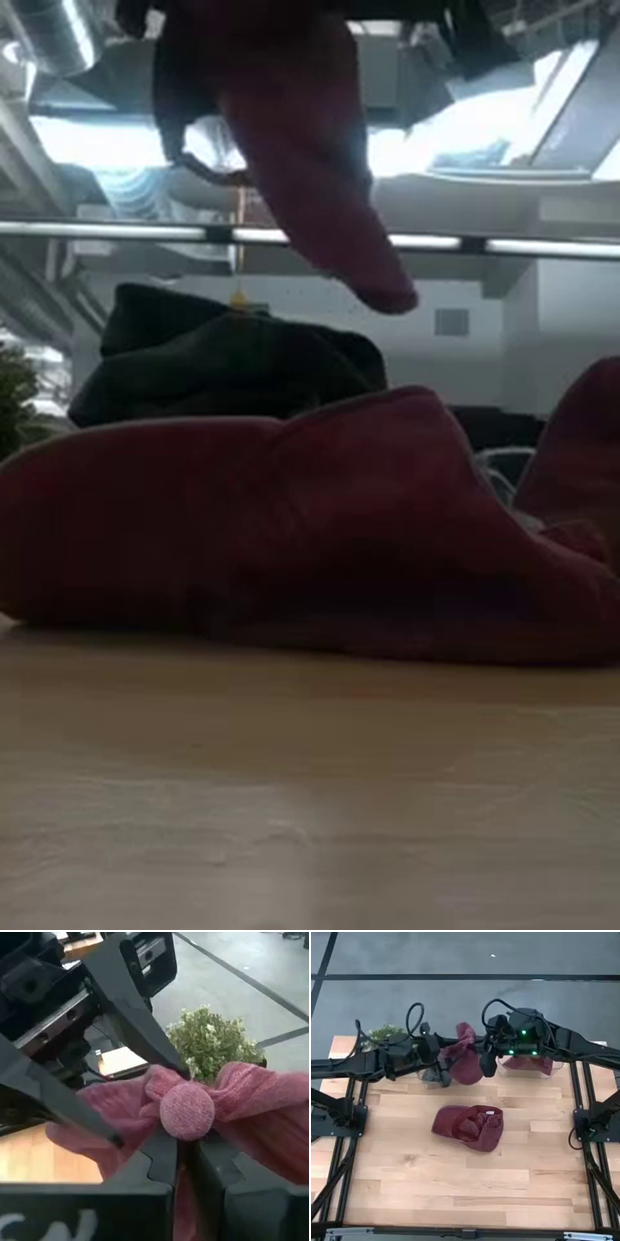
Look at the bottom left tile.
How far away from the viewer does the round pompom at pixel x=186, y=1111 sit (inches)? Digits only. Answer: 3
